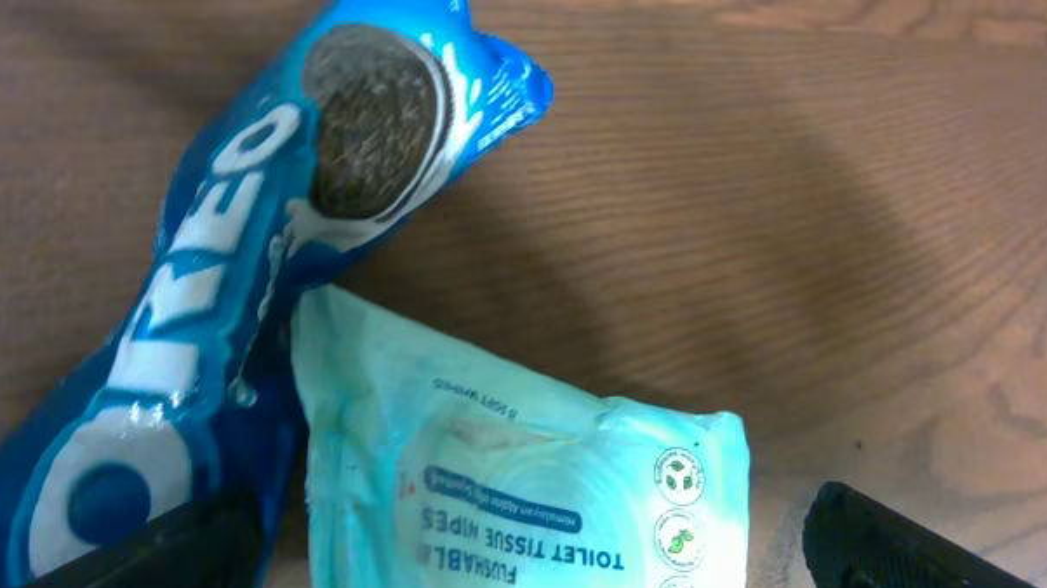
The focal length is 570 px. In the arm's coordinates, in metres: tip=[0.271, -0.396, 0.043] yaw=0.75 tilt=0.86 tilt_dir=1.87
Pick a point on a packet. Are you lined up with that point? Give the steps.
Packet: pixel (529, 503)
Where the gripper would land, going straight down: (471, 507)
Offset right in the picture ≈ 0.013 m
Offset up in the picture ≈ 0.000 m
Picture right, in the arm's axes = (cos(yaw), sin(yaw)) = (cos(0.75), sin(0.75)) = (0.732, 0.682)
Picture up, in the arm's axes = (-sin(yaw), cos(yaw)) = (-0.682, 0.732)
Move = offset right * picture right + offset up * picture up = 0.013 * (0.732, 0.682) + 0.000 * (-0.682, 0.732) = (0.010, 0.009) m
New position = tip + move = (0.271, -0.396) + (0.010, 0.009) = (0.281, -0.387) m
Length of the move = sqrt(0.010^2 + 0.009^2) = 0.013 m
Lined up (within 0.02 m)? 0.013 < 0.02, so yes
